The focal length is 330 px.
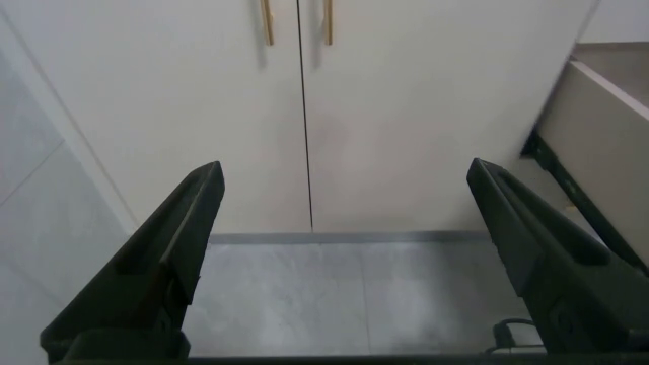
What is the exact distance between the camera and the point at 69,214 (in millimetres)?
564

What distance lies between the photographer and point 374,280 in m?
0.79

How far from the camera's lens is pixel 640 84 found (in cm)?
62.1

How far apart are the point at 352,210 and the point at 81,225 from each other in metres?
0.52

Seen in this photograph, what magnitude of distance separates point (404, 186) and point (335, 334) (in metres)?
0.35

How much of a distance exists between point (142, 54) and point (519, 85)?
22.62 inches

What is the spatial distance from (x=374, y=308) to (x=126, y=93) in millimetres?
641

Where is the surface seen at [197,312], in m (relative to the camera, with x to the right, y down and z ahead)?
(-0.284, 0.286, 0.738)

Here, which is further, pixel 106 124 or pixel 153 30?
pixel 106 124

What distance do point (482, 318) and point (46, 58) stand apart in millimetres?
919

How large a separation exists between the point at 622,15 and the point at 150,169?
78.2 cm

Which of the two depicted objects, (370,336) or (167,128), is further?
(370,336)

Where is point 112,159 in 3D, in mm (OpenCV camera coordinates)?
(-380, -48, 589)

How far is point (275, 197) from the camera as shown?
26.79 inches

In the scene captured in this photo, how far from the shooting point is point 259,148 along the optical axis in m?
0.59

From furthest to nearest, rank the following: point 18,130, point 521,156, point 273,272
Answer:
point 273,272, point 521,156, point 18,130

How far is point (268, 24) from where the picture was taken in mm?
418

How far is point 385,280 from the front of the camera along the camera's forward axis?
79.1 cm

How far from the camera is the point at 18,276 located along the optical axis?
469 millimetres

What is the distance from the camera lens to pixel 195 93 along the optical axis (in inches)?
20.14

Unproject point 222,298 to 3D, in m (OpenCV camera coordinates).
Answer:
(-0.234, 0.261, 0.763)

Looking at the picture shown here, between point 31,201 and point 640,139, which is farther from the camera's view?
point 31,201

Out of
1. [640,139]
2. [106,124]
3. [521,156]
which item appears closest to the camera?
[640,139]
